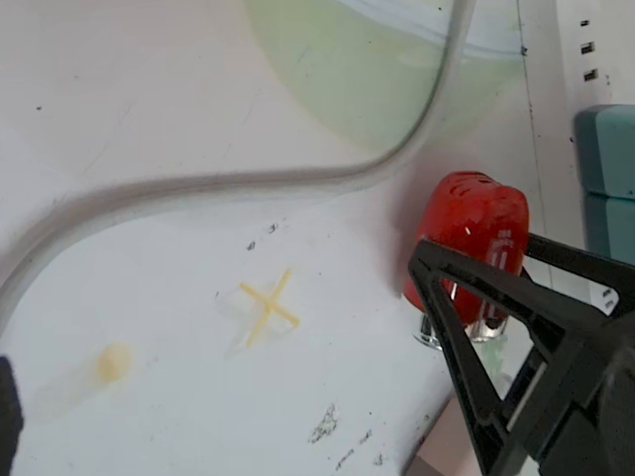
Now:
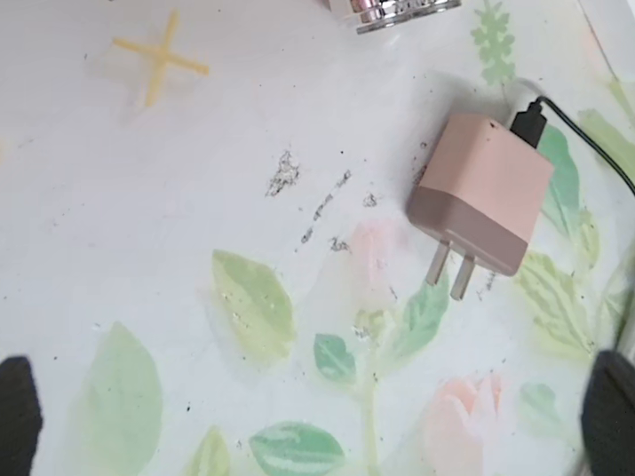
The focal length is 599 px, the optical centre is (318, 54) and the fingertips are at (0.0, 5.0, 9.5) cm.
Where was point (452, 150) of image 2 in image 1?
[456, 442]
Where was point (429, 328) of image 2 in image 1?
out of view
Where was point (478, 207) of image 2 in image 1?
out of view
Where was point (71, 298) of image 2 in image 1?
out of view
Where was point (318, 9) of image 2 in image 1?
[388, 288]
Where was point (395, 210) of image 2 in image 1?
[394, 471]
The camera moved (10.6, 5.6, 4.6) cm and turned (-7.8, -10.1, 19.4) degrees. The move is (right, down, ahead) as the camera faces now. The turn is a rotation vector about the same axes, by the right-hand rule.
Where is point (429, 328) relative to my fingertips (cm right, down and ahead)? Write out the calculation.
Same point in image 1: out of view, so can't triangulate
Depth ≈ 23.9 cm
Right of the camera ≈ 4.5 cm
Down from the camera ≈ 10.3 cm
From the fingertips = (right, down, depth) − fingertips = (4.5, 10.3, 23.9) − (0.0, 5.0, 9.5) = (4.5, 5.3, 14.4) cm
Between the fingers? no
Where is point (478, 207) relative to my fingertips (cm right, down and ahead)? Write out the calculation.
Same point in image 1: out of view, so can't triangulate
Depth ≈ 21.9 cm
Right of the camera ≈ 5.9 cm
Down from the camera ≈ 5.3 cm
From the fingertips = (right, down, depth) − fingertips = (5.9, 5.3, 21.9) − (0.0, 5.0, 9.5) = (5.9, 0.3, 12.4) cm
Between the fingers? no
